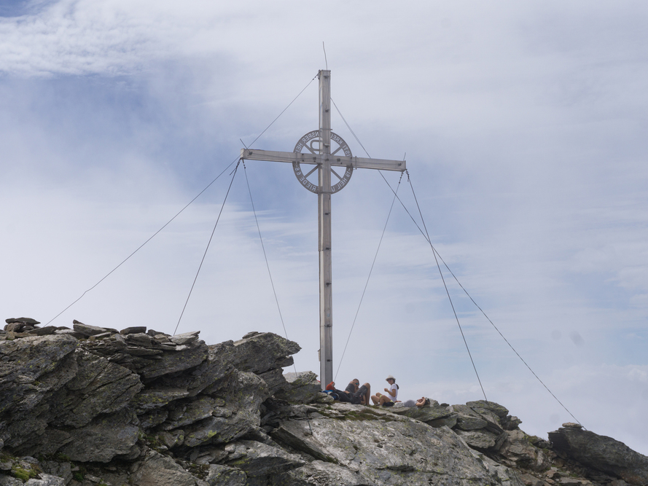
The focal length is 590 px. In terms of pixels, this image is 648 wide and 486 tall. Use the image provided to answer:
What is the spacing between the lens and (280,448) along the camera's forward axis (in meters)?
18.2

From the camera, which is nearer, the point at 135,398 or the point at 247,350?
the point at 135,398

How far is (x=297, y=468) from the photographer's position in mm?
17934

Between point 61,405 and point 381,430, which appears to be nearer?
point 61,405

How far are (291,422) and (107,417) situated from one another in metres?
6.65

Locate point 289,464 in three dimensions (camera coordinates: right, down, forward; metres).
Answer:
(-1.06, 6.72, 17.78)

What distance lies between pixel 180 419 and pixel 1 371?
5320 mm

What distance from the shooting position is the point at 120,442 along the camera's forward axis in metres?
15.6

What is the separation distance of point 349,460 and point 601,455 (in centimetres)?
1360

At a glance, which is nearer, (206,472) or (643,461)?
(206,472)

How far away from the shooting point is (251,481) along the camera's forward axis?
17.2 m

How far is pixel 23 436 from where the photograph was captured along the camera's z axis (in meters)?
14.4

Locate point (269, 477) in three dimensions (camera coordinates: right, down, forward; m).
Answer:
(-1.65, 7.07, 17.66)

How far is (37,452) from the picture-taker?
48.3 ft

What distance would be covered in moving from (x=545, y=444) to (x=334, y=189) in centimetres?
1519

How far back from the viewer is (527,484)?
2374 centimetres

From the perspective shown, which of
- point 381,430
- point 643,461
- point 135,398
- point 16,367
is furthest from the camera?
point 643,461

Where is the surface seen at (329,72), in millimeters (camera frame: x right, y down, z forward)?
(237, -7995, 27469)

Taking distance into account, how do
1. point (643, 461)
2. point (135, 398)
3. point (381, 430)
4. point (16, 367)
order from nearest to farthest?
1. point (16, 367)
2. point (135, 398)
3. point (381, 430)
4. point (643, 461)

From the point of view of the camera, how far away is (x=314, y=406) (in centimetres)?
2198

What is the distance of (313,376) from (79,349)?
989cm

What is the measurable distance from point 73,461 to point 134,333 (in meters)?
4.10

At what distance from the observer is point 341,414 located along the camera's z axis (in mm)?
21396
